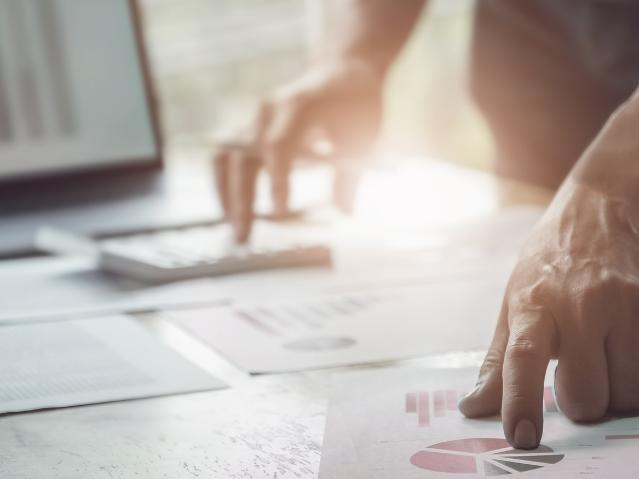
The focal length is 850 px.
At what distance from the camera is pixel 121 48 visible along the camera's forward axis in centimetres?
146

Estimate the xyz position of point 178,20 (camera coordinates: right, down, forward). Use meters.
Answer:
(-0.62, -0.97, 3.80)

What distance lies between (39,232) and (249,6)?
9.89ft

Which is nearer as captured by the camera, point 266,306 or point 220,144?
point 266,306

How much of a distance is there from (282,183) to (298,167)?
43 cm

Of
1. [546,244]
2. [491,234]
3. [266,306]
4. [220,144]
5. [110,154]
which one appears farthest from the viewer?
[110,154]

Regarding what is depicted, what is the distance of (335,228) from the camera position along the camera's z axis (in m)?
1.12

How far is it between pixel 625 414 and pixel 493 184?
936 mm

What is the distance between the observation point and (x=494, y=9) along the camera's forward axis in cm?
148

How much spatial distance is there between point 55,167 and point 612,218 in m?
1.09

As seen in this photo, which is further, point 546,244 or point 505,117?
point 505,117

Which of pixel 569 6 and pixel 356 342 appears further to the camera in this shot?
pixel 569 6

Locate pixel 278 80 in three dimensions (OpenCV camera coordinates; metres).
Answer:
(-0.19, -0.73, 3.93)

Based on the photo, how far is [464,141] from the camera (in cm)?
389

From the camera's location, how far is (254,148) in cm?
118

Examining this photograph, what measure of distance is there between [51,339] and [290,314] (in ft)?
0.63

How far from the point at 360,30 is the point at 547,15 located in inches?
12.0

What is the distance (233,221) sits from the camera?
1.07 meters

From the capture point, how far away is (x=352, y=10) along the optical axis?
1470 millimetres

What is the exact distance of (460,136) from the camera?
12.8 feet

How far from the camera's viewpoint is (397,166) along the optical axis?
1.09m

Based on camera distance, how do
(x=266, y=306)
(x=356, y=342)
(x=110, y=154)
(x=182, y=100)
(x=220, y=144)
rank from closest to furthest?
(x=356, y=342), (x=266, y=306), (x=220, y=144), (x=110, y=154), (x=182, y=100)

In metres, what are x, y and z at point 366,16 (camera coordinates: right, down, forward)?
(0.08, -0.38, 1.44)
